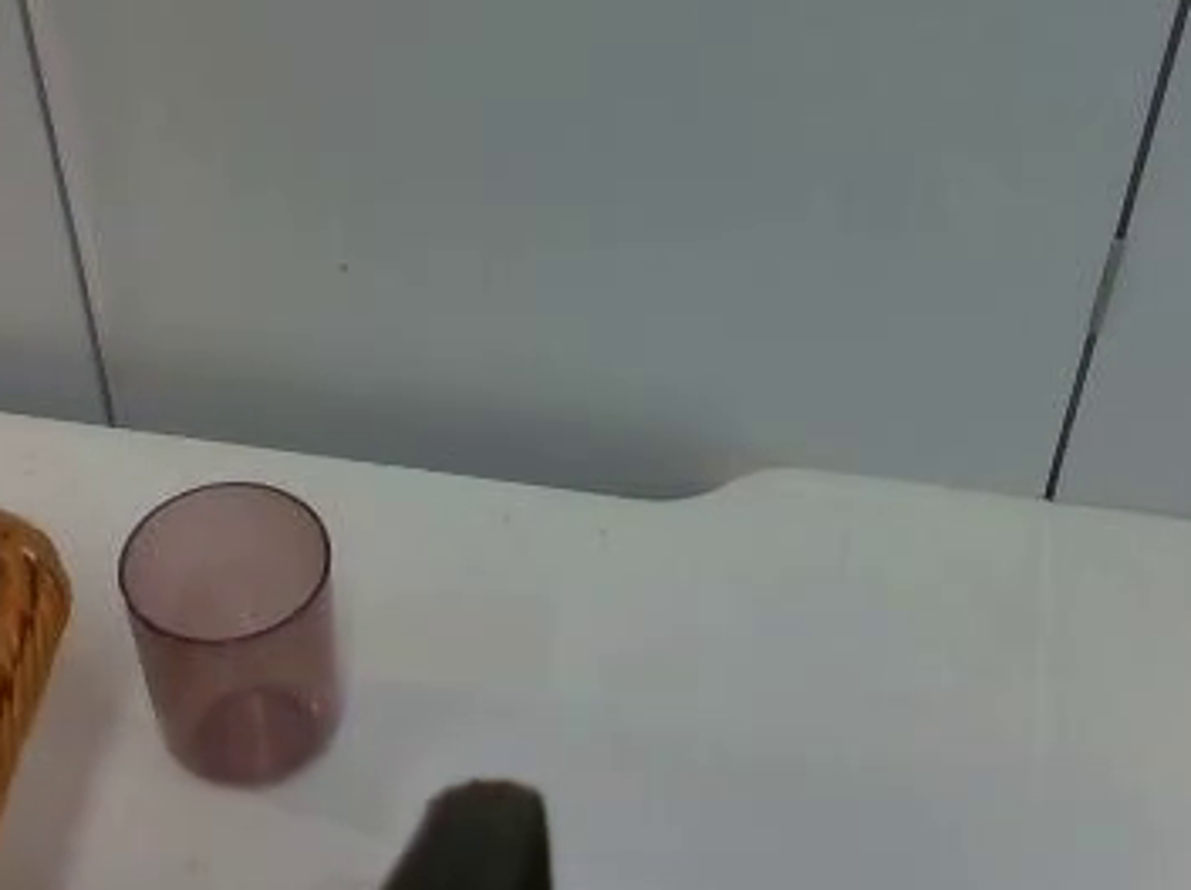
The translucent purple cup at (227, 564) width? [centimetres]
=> I'd say 6.2 cm.
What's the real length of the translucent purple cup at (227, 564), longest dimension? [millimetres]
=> I'd put the translucent purple cup at (227, 564) at 100 mm.
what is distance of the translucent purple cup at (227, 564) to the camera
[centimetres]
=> About 69.9 cm from the camera.
